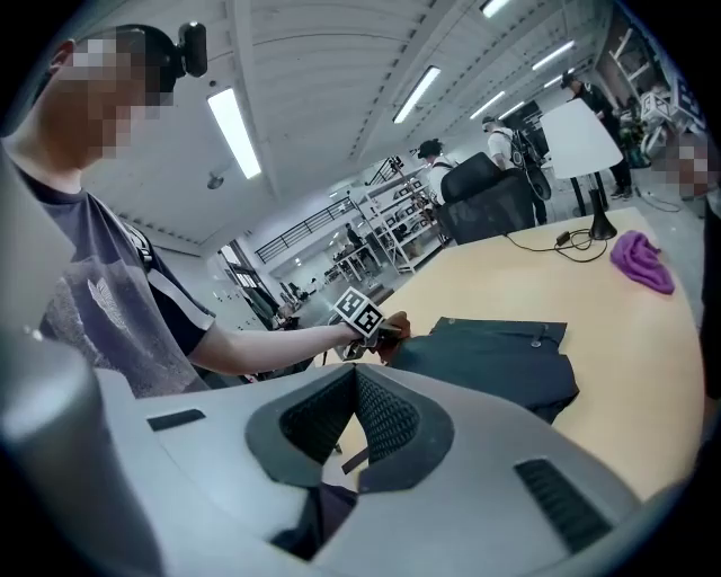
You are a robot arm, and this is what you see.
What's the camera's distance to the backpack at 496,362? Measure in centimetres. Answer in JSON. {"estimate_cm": 23.9}
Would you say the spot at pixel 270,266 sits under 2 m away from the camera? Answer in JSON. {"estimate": false}
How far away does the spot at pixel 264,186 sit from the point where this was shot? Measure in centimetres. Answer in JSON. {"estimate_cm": 252.4}
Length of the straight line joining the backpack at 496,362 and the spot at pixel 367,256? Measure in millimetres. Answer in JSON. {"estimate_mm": 3825}
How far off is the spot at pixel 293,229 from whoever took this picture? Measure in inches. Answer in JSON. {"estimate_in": 145.3}
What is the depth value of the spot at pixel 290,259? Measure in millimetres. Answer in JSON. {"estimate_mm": 3780}
